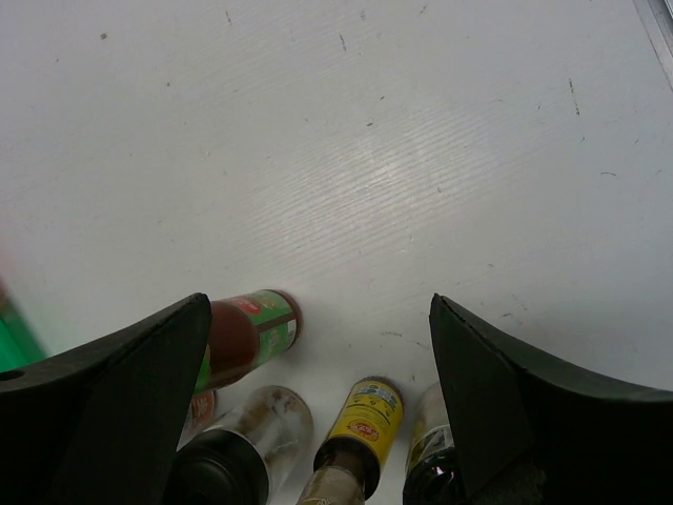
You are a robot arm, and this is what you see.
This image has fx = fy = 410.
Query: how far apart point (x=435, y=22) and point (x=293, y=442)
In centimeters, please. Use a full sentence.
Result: Between point (x=435, y=22) and point (x=293, y=442), the distance is 32.9 centimeters.
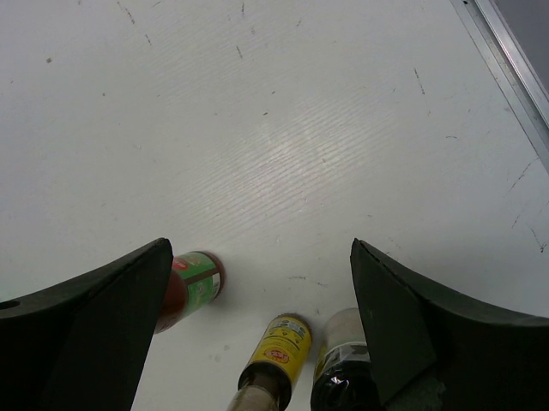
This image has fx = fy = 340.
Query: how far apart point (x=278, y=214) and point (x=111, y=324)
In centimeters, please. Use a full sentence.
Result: Between point (x=278, y=214) and point (x=111, y=324), the distance is 23.7 centimeters.
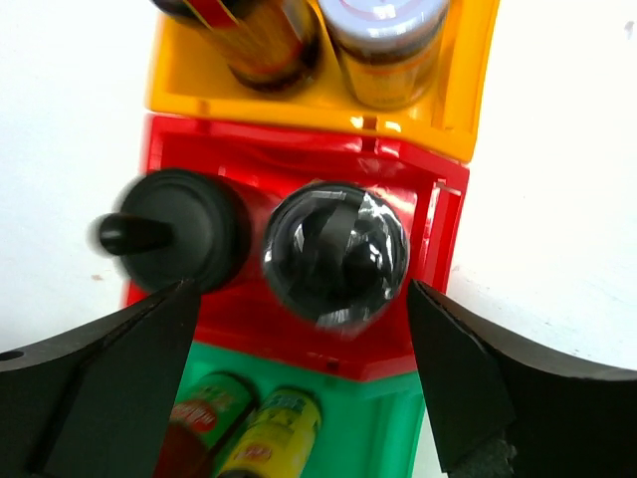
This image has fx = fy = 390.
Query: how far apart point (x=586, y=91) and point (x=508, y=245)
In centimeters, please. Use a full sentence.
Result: Between point (x=586, y=91) and point (x=508, y=245), the distance is 10.6 centimeters.
